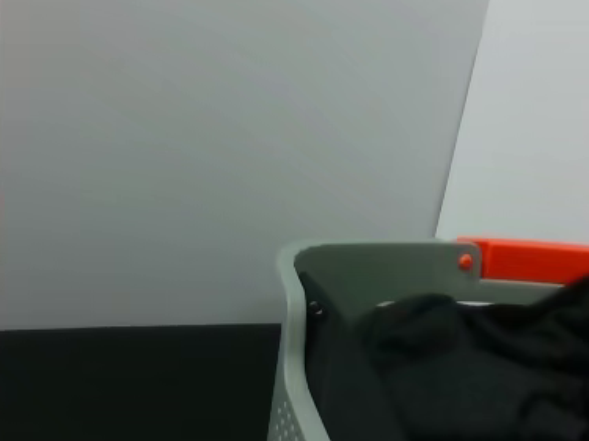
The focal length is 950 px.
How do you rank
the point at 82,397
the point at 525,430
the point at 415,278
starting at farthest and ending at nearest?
the point at 82,397 > the point at 415,278 > the point at 525,430

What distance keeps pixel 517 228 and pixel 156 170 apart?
0.961ft

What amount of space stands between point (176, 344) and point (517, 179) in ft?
1.008

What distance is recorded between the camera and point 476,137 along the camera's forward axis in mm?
811

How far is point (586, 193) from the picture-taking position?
0.686 meters

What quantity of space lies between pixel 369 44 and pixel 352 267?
0.304 meters

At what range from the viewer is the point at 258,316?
845 millimetres

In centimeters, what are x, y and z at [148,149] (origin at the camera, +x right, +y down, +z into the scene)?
(-11.6, -5.6, 75.2)

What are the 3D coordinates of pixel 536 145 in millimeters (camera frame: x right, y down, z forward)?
(188, -59, 740)

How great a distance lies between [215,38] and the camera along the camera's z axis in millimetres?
734

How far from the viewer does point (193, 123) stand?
0.755m

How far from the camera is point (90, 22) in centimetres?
70.0

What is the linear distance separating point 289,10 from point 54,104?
0.195 metres

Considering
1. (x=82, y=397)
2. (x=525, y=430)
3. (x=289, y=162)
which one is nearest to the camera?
(x=525, y=430)

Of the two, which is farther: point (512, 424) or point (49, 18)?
point (49, 18)

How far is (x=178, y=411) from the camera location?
2.264ft

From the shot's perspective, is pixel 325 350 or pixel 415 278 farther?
pixel 415 278

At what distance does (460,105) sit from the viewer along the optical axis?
2.706ft

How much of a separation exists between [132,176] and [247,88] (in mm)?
115

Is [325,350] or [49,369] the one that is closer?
[325,350]

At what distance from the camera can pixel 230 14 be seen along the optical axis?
73.0cm

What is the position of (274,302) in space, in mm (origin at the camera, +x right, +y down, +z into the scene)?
(-18, 73, 845)
